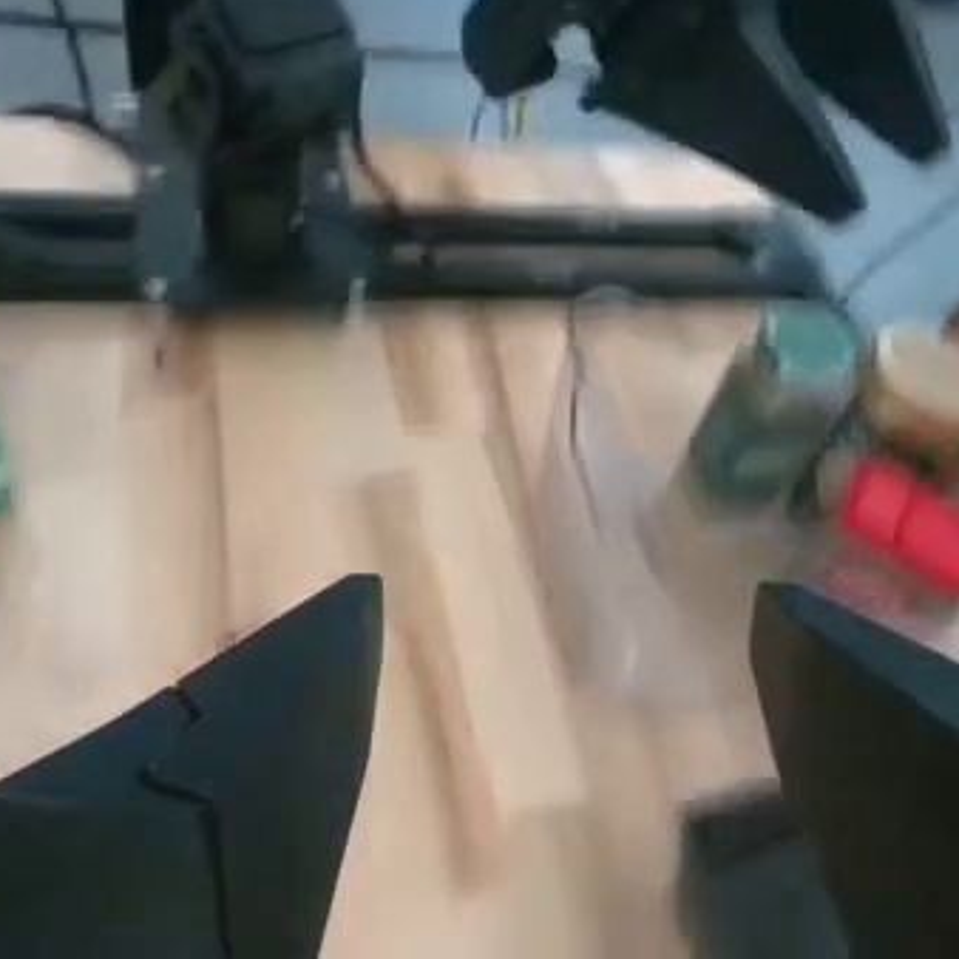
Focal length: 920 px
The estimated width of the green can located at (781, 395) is 5.7 centimetres.
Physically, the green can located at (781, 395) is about 11.3 centimetres in length.
